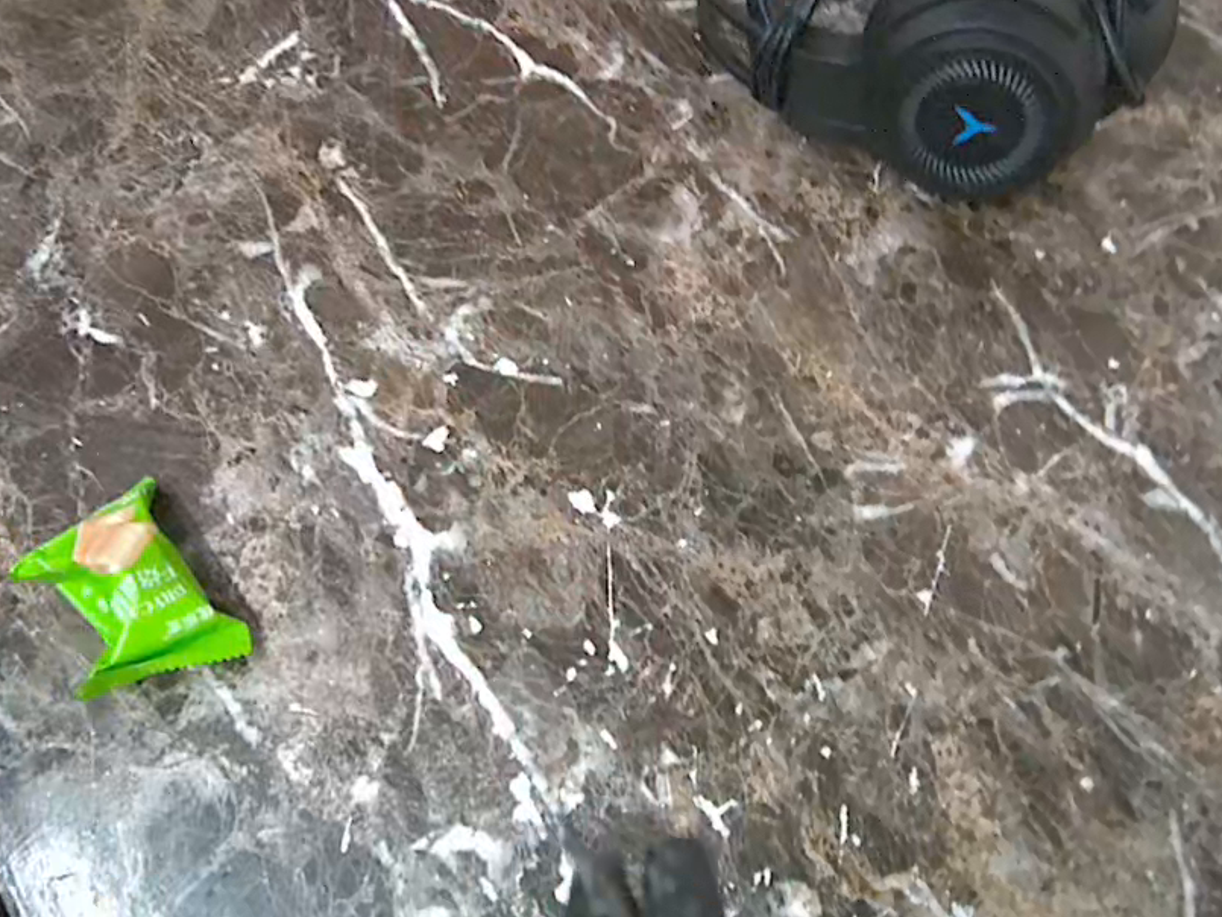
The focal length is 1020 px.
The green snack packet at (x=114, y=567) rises 1.3 in from the table.
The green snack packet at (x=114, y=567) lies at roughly 13.5 in from the camera.
